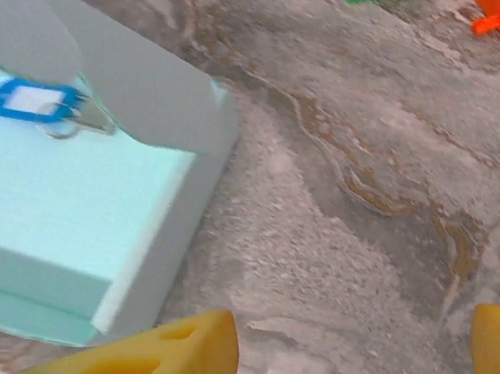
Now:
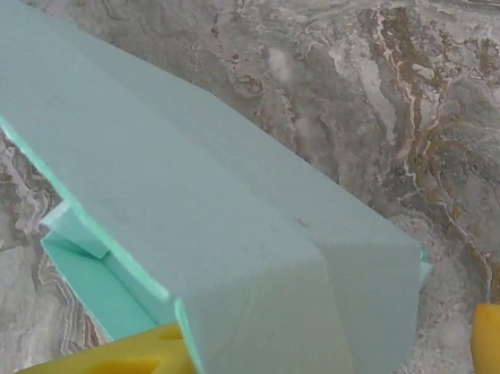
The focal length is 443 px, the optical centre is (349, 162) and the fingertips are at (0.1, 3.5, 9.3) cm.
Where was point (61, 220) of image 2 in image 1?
out of view
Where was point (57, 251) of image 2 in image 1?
out of view
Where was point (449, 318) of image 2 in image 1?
[271, 152]
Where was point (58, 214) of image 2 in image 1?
out of view
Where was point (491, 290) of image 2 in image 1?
[302, 117]
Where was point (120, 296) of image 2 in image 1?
out of view
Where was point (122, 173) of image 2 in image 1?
out of view
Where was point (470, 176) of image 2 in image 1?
[257, 33]
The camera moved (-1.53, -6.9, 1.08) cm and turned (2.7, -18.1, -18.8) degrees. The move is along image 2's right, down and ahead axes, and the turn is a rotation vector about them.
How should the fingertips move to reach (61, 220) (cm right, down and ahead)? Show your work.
Same point in image 1: out of view, so can't triangulate
Estimated depth ≈ 21.1 cm
Right of the camera ≈ -13.9 cm
Down from the camera ≈ 2.8 cm
From the fingertips = (right, down, depth) - fingertips = (-13.9, 2.8, 21.1) - (0.1, 3.5, 9.3) = (-14.0, -0.7, 11.8) cm
Between the fingers? no
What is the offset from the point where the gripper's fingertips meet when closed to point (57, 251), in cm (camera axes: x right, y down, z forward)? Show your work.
Same point in image 1: out of view, so can't triangulate
Estimated depth ≈ 21.8 cm
Right of the camera ≈ -14.6 cm
Down from the camera ≈ 4.5 cm
From the fingertips = (right, down, depth) - fingertips = (-14.6, 4.5, 21.8) - (0.1, 3.5, 9.3) = (-14.7, 1.0, 12.5) cm
Between the fingers? no
